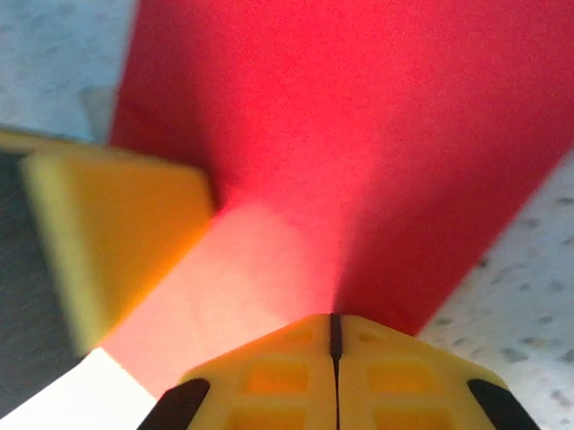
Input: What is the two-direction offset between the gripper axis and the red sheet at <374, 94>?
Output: It's 0.3 inches right and 2.1 inches up in the gripper's frame.
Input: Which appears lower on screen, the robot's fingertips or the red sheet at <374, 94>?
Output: In the shot, the robot's fingertips appear lower than the red sheet at <374, 94>.
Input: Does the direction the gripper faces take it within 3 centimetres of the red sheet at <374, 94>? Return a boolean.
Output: false
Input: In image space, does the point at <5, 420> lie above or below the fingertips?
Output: The point at <5, 420> appears below the fingertips in the frame.
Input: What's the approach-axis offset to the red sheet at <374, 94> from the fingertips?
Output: Around 0.3 inches forward.
